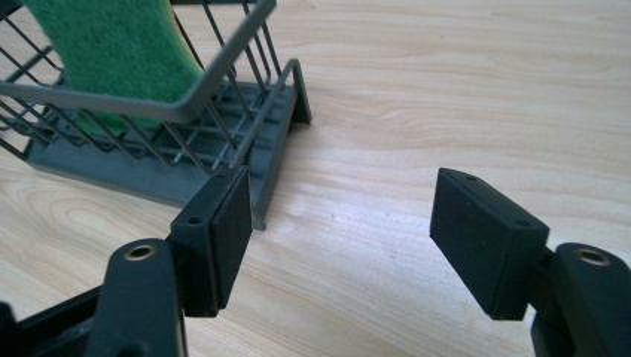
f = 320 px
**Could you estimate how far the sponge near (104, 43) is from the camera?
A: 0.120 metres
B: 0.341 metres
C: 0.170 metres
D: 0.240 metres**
C: 0.170 metres

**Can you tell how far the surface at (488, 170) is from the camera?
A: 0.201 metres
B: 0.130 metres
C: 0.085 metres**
A: 0.201 metres

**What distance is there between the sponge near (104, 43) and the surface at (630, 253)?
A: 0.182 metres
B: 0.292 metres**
B: 0.292 metres

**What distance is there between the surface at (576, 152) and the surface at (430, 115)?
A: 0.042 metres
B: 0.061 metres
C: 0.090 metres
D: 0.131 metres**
C: 0.090 metres

